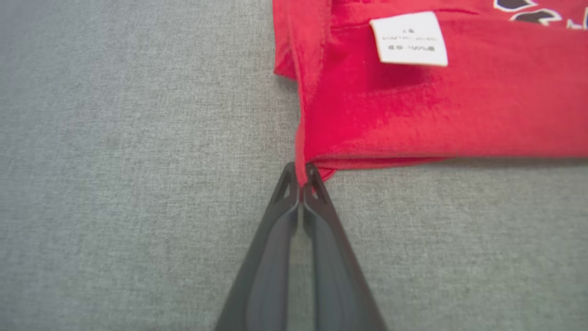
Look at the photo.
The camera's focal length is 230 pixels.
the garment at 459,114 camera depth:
4.1 inches
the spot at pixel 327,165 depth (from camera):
4.1 inches
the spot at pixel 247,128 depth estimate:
4.4 inches
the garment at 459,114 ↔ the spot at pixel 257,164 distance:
3.9 inches
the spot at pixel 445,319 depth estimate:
3.4 inches
